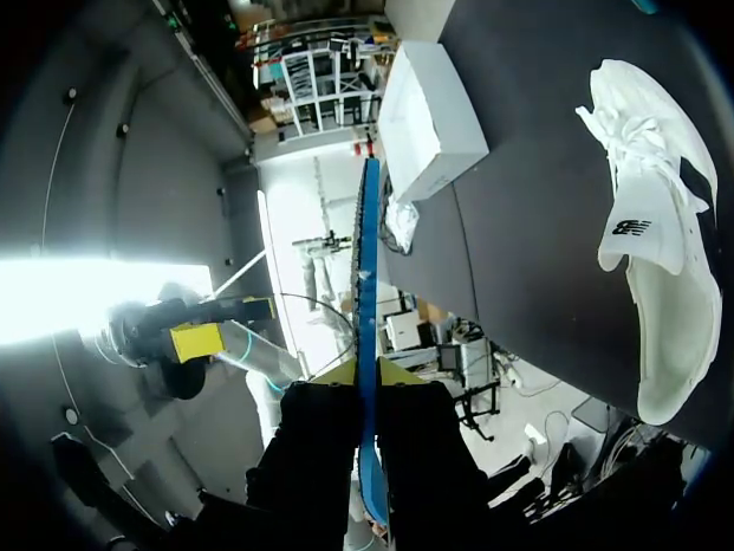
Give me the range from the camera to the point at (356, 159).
Estimated at 4.622 m.
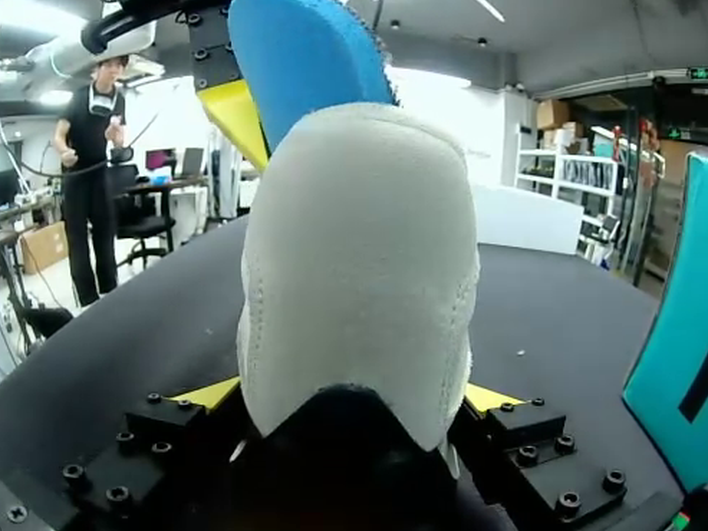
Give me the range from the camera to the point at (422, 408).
Estimated at 0.066 m.
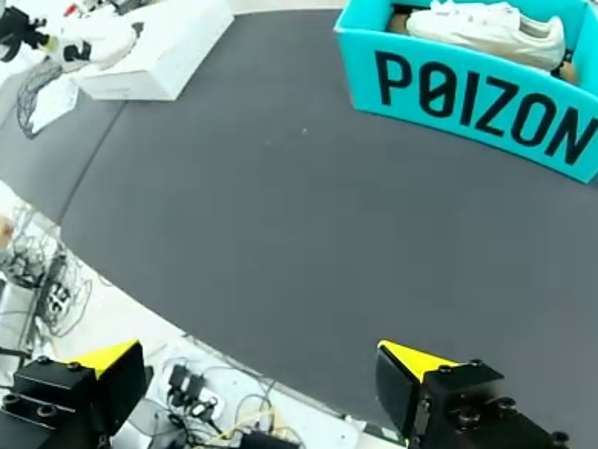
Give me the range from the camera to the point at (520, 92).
Estimated at 0.296 m.
